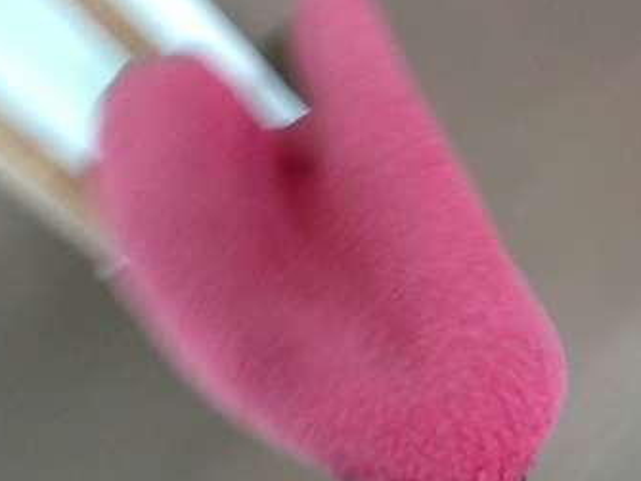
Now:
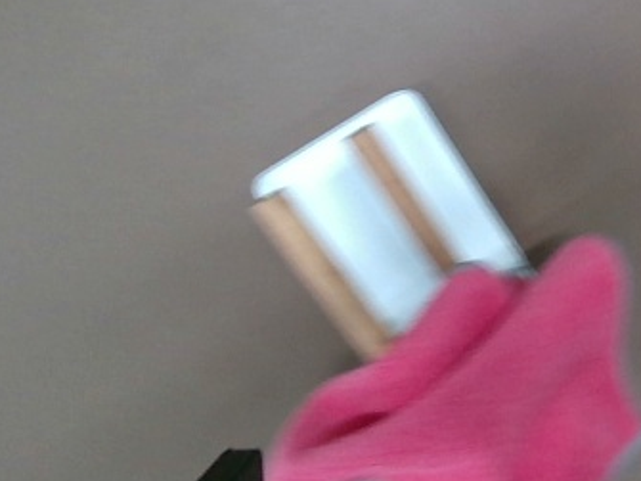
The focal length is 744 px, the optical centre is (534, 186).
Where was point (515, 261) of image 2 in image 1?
[246, 57]
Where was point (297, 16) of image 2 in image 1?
out of view
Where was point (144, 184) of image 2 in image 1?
out of view
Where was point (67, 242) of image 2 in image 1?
out of view
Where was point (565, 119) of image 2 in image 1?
out of view
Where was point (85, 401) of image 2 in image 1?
out of view
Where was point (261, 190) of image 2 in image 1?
out of view
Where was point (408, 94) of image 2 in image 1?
out of view
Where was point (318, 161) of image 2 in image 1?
out of view
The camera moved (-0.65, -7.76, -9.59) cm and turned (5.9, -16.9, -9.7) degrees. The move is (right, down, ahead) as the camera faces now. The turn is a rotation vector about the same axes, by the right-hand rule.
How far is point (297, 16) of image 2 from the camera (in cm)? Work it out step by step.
Match in image 1: out of view, so can't triangulate
Depth by eye ≈ 40.7 cm
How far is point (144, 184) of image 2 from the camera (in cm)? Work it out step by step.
Match in image 1: out of view, so can't triangulate
Depth by eye ≈ 41.1 cm
